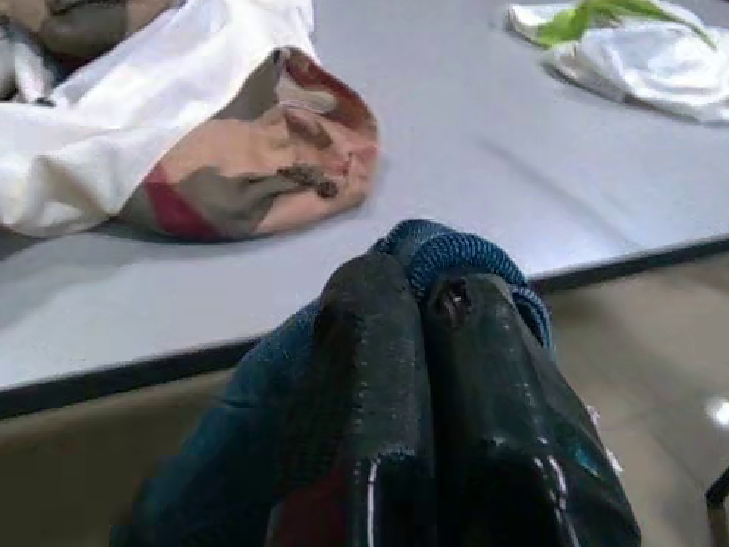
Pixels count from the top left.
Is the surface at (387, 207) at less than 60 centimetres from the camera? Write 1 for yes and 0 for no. 1
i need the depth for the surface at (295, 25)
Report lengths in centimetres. 45.4
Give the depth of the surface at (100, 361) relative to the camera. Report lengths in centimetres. 21.8
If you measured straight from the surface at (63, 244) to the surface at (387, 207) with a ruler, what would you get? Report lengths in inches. 6.2
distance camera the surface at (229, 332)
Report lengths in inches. 9.4
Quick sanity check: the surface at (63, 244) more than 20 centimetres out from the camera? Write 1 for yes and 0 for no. 1
